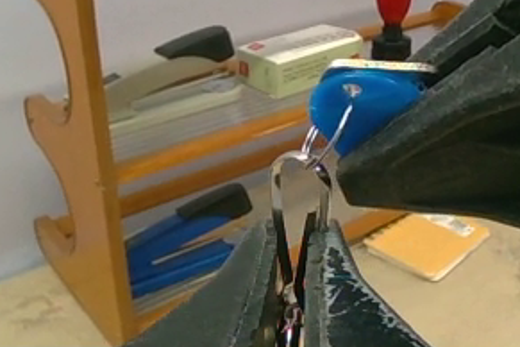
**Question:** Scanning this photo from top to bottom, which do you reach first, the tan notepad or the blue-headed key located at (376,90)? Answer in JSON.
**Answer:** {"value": "the blue-headed key"}

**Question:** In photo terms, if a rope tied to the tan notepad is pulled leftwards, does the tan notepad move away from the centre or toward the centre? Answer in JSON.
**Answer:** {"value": "toward the centre"}

